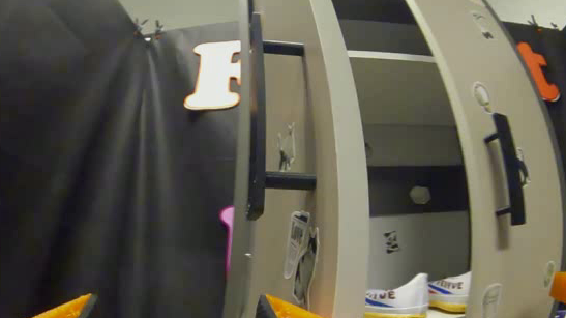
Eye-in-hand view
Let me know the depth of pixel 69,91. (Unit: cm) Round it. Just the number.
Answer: 72
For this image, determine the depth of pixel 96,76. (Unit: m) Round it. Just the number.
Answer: 0.88
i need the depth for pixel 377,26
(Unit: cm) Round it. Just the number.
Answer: 63
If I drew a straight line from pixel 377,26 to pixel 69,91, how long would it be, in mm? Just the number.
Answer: 773
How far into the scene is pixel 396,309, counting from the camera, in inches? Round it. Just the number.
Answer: 15
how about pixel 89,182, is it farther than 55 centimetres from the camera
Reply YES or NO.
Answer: YES.
